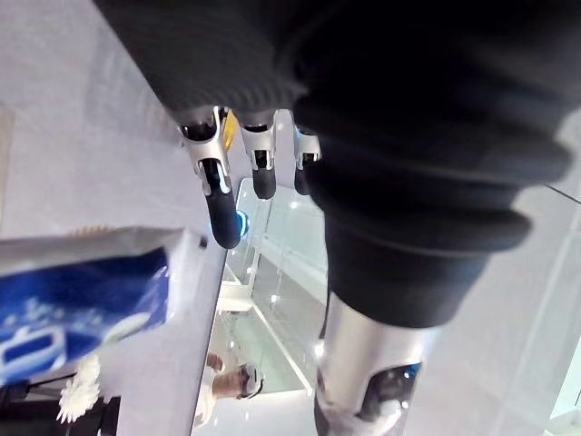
(1) Which one is closer to the lens, the point at x=156, y=37 or the point at x=209, y=250, in this image?
Solution: Of the point at x=156, y=37 and the point at x=209, y=250, the lower depth value goes to the point at x=156, y=37.
(2) Calculate the distance from the point at x=114, y=106 to the point at x=209, y=250.
Solution: The distance separating the point at x=114, y=106 and the point at x=209, y=250 is roughly 9.1 inches.
(3) Compare the depth of the point at x=161, y=339 and the point at x=114, y=106; which is closer to the camera?
Solution: Of the point at x=161, y=339 and the point at x=114, y=106, the camera is closer to the point at x=114, y=106.
(4) Which is farther away in this picture, the point at x=424, y=324 or the point at x=97, y=178?
Solution: From the camera's viewpoint, the farther of the point at x=424, y=324 and the point at x=97, y=178 is the point at x=97, y=178.
(5) So how far away from us is the point at x=47, y=80 in this picture?
Solution: The depth at the point at x=47, y=80 is 12.6 inches.
(6) How far are the point at x=97, y=178 and the point at x=161, y=339 from each other?
Solution: The point at x=97, y=178 and the point at x=161, y=339 are 10.2 inches apart.
